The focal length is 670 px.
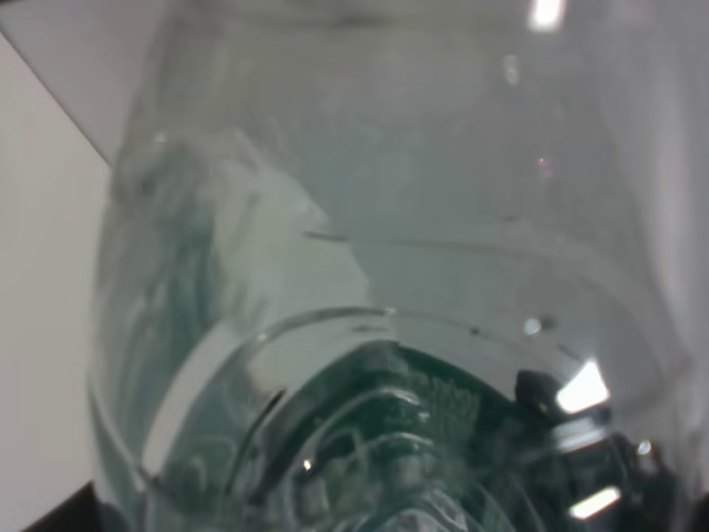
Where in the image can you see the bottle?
(366, 277)

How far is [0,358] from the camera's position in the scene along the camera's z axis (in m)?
0.183
